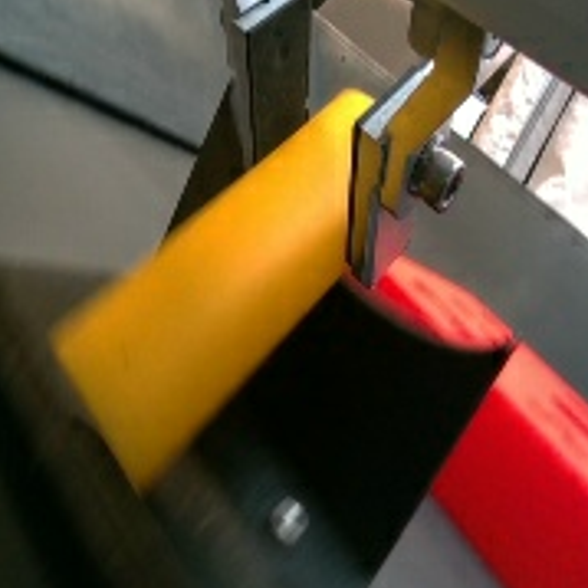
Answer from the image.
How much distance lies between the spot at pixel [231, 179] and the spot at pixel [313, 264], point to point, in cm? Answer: I get 6.3 cm.
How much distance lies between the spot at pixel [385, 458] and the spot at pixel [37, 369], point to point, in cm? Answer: I get 10.1 cm.
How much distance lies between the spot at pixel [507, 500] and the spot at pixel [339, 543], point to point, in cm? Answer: I get 10.3 cm.
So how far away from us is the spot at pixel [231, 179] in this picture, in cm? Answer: The spot at pixel [231, 179] sits about 18.4 cm away.
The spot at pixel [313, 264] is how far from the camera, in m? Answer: Its depth is about 0.132 m.
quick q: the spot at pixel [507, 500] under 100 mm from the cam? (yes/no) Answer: No.
